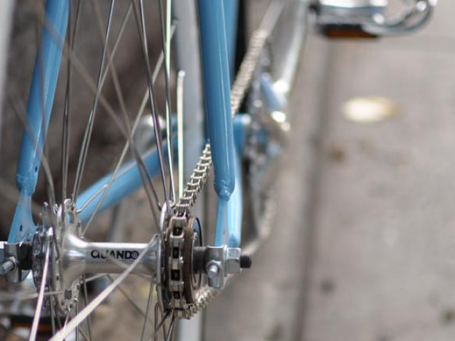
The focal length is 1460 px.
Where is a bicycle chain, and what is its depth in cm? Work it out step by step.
Pixel: (196, 188)
Edges: (170, 306), (257, 30)
Span in pixels = sqrt((257 - 170)^2 + (306 - 30)^2) = 289 px
True span ≈ 20.0 cm
Depth = focal length * true span / span in pixels = 1460 * 20.0 / 289 = 101.0 cm
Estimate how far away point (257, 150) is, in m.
1.314
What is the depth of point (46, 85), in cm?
93.7
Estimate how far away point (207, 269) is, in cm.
98.2
